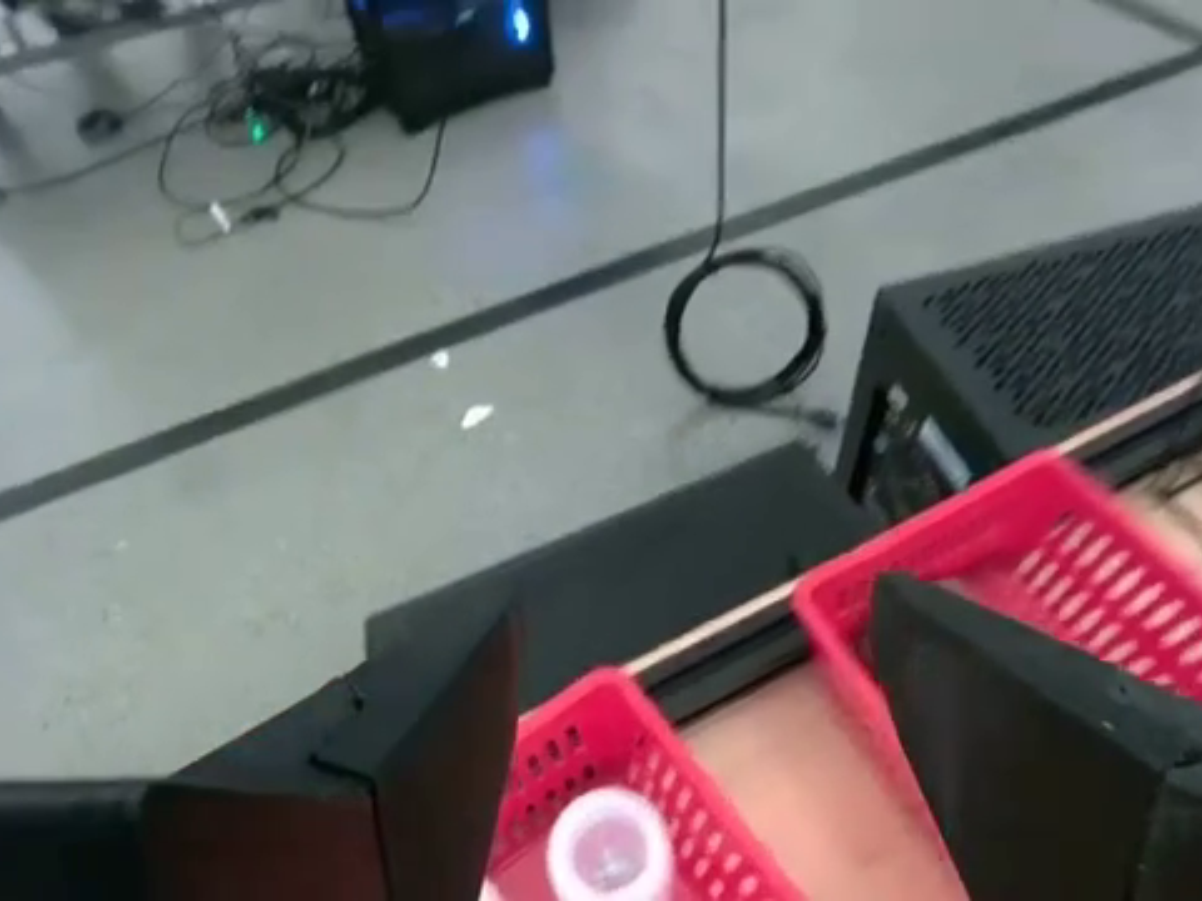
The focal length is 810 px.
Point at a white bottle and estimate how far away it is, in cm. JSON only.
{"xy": [609, 852], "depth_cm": 20.4}
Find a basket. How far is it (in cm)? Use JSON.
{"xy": [599, 739], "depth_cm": 24.8}
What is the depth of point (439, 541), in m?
1.29
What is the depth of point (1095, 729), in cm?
6.3
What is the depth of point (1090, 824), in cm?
6.4
